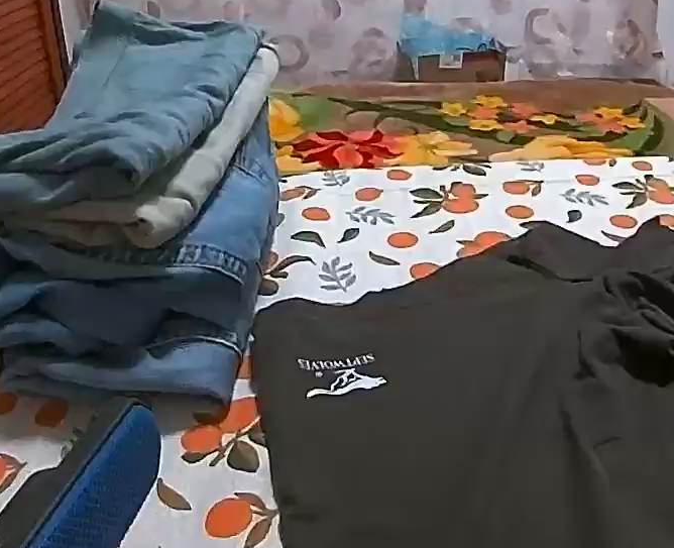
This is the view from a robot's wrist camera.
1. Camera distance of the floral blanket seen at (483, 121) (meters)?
around 1.26 m
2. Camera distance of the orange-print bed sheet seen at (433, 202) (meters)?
around 0.45 m
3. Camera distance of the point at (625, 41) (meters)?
around 1.94 m
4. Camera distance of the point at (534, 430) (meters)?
around 0.26 m
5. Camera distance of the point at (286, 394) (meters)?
around 0.29 m
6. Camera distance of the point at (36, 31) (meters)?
around 1.10 m
